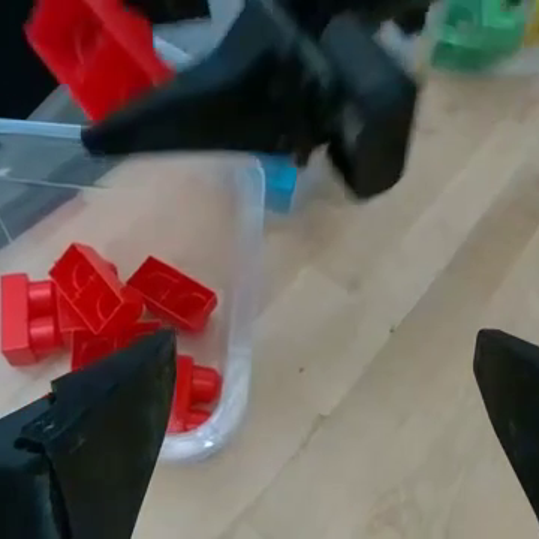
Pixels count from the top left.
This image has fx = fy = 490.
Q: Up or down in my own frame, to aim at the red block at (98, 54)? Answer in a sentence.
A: I'd say up.
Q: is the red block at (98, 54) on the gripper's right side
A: No.
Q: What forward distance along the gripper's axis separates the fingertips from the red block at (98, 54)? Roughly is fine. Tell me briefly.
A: Approx. 0.10 metres.
